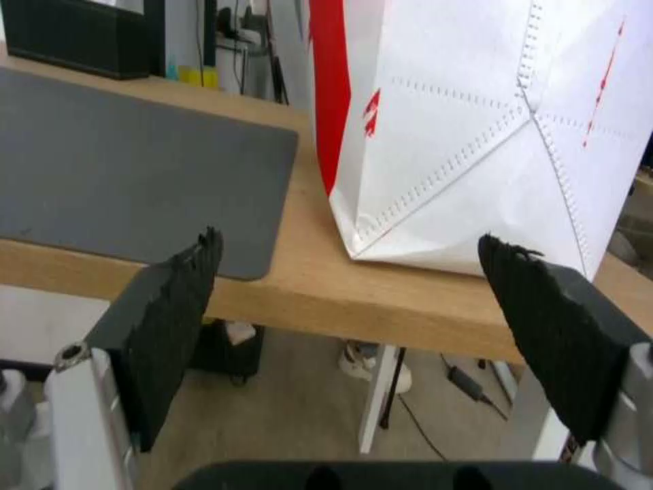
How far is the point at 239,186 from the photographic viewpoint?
12.41 inches

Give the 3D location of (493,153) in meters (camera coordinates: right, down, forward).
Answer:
(0.110, -0.045, 0.218)

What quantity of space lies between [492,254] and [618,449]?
0.06m

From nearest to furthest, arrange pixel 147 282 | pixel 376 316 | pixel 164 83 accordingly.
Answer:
1. pixel 147 282
2. pixel 376 316
3. pixel 164 83

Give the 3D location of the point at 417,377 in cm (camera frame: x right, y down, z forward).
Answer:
(37.4, 40.7, 135.3)

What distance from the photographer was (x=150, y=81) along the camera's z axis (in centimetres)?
70.9

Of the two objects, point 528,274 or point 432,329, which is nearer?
point 528,274

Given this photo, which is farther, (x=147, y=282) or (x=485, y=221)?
(x=485, y=221)

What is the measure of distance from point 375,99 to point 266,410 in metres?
1.05

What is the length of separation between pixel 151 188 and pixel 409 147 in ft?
0.69

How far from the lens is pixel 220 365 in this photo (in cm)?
118.3

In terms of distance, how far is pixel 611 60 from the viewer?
20.9 cm

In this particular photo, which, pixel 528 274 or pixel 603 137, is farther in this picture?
pixel 603 137

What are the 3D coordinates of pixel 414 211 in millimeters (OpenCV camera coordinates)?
(60, -17, 227)

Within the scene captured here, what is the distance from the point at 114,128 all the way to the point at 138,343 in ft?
1.25

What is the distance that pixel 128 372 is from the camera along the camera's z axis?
0.251 feet

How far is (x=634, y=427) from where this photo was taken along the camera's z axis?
7.2 cm

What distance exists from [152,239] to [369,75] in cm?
16.3

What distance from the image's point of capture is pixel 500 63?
0.21 m

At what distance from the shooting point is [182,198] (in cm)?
27.2

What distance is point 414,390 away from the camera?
1295 mm

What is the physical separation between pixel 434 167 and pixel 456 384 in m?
1.33

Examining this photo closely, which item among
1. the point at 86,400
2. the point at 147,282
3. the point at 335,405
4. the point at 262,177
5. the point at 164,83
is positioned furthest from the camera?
the point at 335,405
